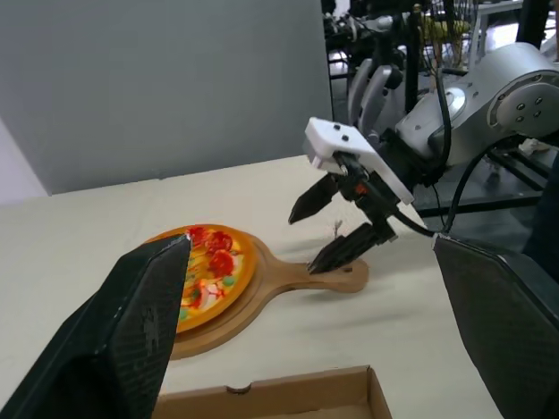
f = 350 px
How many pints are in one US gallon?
8 pints
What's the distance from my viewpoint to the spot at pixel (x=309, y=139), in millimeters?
The distance between the lens and the spot at pixel (x=309, y=139) is 264 millimeters.
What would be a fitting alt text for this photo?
A robot arm reaches over a pale table toward a round wooden board with a pizza on it.
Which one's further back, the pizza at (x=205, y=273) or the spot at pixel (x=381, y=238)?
Between the pizza at (x=205, y=273) and the spot at pixel (x=381, y=238), the object deeper in the scene is the pizza at (x=205, y=273).
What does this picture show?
Seen from between two dark gripper fingers, a pizza sits on a wooden board with a handle on a pale table, with another robot arm beside it and part of an open cardboard box in front.
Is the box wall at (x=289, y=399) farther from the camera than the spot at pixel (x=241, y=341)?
no
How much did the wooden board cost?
Can't tell from the photo
